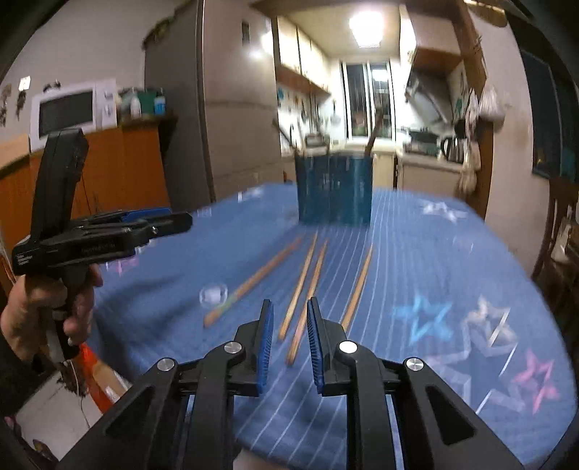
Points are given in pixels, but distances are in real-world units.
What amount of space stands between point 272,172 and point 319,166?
2.977 ft

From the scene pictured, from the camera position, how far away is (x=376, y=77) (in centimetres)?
249.1

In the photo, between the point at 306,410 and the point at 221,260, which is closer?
the point at 306,410

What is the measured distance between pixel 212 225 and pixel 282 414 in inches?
17.42

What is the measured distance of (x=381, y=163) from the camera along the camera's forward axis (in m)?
2.591

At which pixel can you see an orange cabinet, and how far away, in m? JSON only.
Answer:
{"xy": [119, 170], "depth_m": 0.684}

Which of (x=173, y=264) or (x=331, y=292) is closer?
(x=331, y=292)

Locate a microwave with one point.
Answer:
(69,109)

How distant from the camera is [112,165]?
0.645m

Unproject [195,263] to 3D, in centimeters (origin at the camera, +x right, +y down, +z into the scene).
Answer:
(-14.9, 2.7, 33.4)

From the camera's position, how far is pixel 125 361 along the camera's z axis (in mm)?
156

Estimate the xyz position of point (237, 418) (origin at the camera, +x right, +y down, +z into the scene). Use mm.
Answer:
(-36, 122, 120)

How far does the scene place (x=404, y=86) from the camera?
199.9 centimetres

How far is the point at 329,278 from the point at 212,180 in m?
0.789

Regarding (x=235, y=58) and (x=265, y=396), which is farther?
(x=235, y=58)

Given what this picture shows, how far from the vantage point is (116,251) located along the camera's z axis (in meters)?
0.124

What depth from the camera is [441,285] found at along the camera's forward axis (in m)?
0.231

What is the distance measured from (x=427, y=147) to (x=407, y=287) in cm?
198.7

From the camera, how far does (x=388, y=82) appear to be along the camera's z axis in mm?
2461
